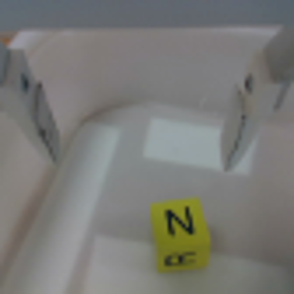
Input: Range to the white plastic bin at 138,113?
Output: about 0.361m
